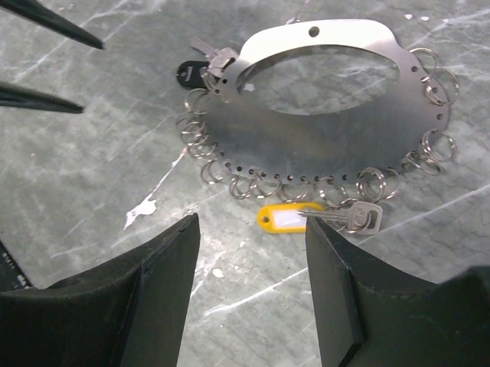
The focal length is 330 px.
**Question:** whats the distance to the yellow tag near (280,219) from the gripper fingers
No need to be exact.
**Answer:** ~0.08 metres

